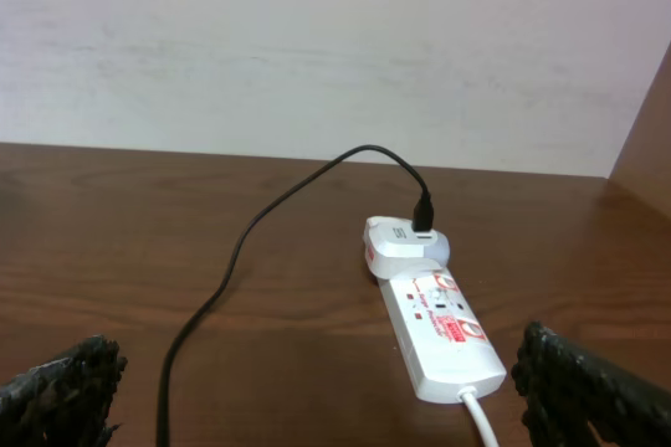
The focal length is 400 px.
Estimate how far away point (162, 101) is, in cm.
56.6
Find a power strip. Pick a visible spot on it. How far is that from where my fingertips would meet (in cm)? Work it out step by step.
Where the fingertips would meet: pixel (304, 369), depth ≈ 9.5 cm
Power strip: pixel (451, 359), depth ≈ 27.5 cm
Ahead = object depth − fingertip depth = 27.5 − 9.5 = 18.0 cm
Right of the fingertips ≈ 10.0 cm
Down from the fingertips ≈ 6.0 cm
Straight-line distance = √(ahead² + right² + down²) = √(18.0² + 10.0² + 6.0²) = 21.4 cm
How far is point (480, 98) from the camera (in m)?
0.594
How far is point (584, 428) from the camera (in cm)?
7.3
